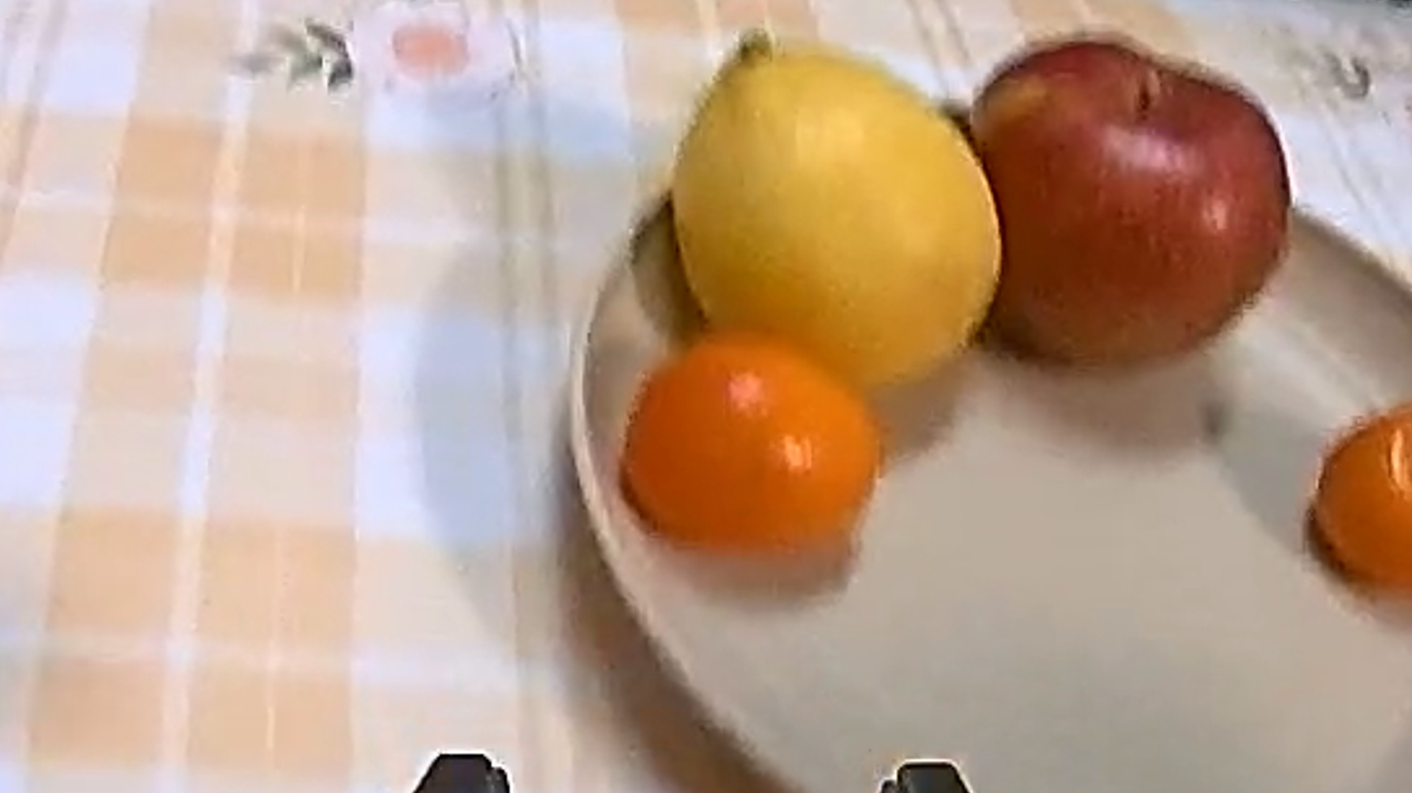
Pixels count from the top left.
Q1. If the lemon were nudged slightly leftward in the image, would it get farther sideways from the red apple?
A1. yes

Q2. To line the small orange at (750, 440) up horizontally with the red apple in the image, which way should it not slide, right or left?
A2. left

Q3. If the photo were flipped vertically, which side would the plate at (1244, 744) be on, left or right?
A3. right

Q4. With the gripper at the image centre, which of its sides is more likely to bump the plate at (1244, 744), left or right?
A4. right

